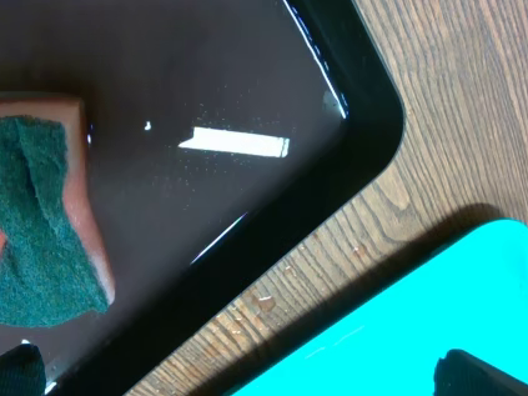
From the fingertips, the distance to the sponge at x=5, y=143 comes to 11 centimeters.
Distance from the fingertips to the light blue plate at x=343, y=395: 25 centimeters.
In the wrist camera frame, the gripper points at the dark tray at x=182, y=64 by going up.
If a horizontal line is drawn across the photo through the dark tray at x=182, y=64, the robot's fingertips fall below it.
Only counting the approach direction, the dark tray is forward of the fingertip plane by 12 centimeters.
